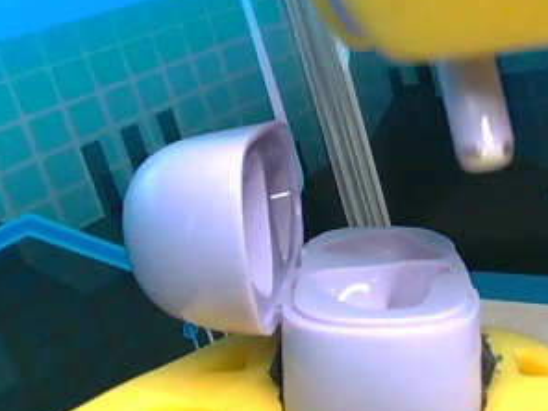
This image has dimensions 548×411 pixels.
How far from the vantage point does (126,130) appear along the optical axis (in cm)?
69.4

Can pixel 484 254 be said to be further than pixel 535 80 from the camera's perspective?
Yes

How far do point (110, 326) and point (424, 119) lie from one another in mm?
399

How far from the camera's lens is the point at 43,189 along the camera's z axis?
0.64m

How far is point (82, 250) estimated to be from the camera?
66.7cm

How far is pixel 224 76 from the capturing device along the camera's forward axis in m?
0.77

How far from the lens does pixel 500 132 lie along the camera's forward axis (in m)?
0.07

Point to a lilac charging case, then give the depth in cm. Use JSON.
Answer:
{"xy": [380, 408], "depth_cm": 6.5}

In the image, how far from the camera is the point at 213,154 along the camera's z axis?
0.237ft

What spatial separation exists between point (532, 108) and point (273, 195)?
69.9cm

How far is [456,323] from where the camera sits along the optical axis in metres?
0.07

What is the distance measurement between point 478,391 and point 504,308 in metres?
0.73

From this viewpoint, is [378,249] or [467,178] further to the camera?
[467,178]

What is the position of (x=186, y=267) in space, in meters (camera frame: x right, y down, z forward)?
(-0.008, 0.006, 0.070)

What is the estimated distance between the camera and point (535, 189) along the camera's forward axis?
761mm

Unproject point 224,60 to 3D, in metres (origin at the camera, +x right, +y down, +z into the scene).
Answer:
(-0.052, -0.156, 0.774)

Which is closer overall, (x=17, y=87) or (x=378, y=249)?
(x=378, y=249)

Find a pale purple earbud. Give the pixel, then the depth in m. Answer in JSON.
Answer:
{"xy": [478, 117], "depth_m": 0.070}

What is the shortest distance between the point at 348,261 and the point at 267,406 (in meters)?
0.02
